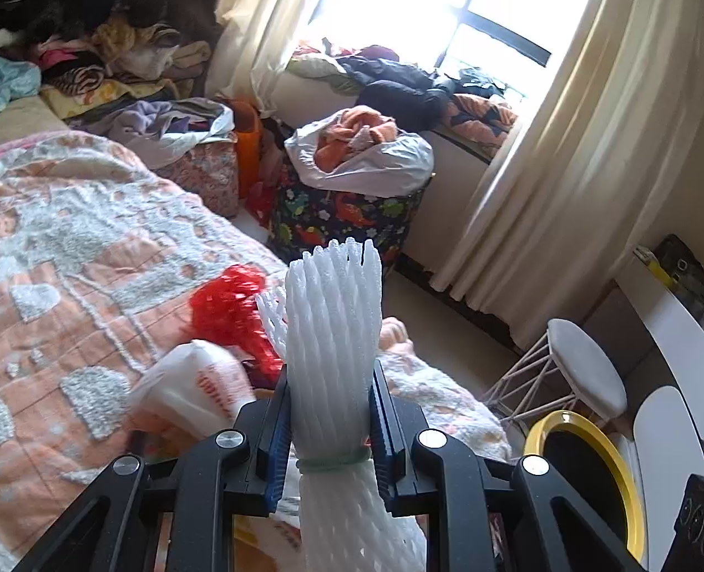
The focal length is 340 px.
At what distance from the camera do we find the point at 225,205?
131.2cm

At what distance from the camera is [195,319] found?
23.6cm

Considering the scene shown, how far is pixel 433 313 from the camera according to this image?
57.12 inches

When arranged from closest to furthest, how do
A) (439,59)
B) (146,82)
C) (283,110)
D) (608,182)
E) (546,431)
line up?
(546,431)
(608,182)
(146,82)
(283,110)
(439,59)

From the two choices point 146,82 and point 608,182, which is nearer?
point 608,182

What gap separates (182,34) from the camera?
1091 mm

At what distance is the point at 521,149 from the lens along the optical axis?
1.029 metres

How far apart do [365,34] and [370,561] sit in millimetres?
2395

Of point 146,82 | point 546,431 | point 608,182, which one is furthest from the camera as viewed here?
point 146,82

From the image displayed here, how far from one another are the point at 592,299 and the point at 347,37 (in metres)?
1.945

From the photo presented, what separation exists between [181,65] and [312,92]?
64.3 cm

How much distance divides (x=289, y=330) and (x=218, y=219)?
0.360 metres

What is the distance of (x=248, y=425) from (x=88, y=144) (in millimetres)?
585

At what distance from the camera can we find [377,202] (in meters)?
1.048

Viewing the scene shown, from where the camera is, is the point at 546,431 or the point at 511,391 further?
the point at 511,391

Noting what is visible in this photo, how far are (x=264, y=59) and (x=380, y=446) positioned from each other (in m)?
1.634

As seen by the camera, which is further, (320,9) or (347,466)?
(320,9)

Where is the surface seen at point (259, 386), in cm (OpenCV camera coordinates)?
(-6.2, 6.8, 21.9)

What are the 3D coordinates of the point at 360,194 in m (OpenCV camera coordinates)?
(0.028, -0.283, 1.033)

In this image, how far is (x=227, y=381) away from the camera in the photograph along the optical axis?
0.574 feet

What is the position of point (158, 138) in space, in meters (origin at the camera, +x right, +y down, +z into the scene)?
(-0.618, -0.489, 0.909)

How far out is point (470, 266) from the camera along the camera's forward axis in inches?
51.04

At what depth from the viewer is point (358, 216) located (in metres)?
1.073
